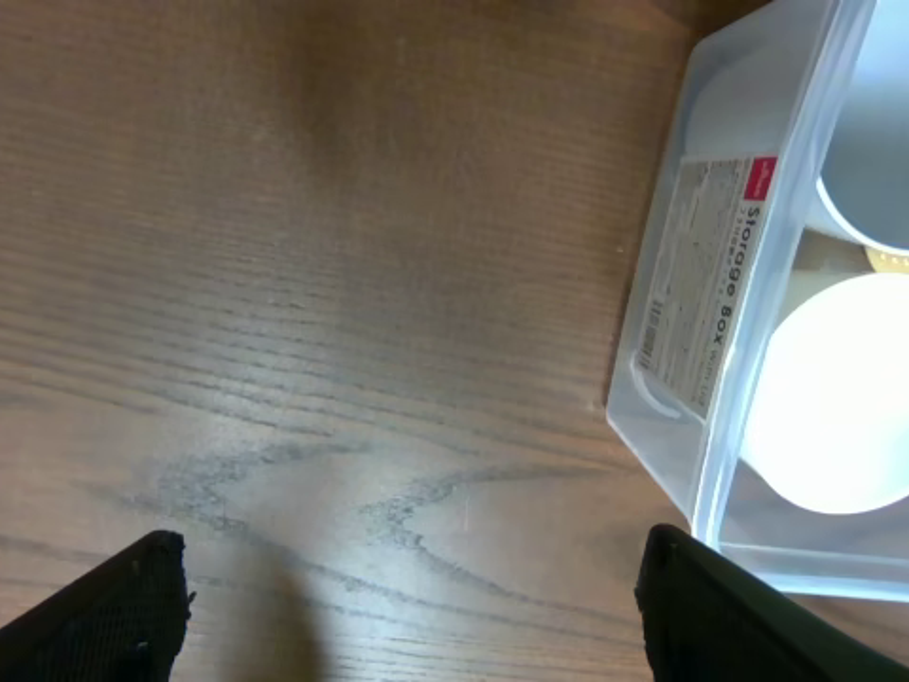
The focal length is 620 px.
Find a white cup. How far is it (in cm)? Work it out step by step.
Pixel: (870, 396)
Opposite edges: (837, 511), (902, 276)
Apparent span = sqrt((902 - 837)^2 + (511 - 276)^2) = 244 px
True span: about 7.4 cm
Distance = focal length * true span / apparent span = 620 * 7.4 / 244 = 18.8 cm
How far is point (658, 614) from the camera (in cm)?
9.1
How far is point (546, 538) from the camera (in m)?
0.287
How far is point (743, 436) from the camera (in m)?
0.177
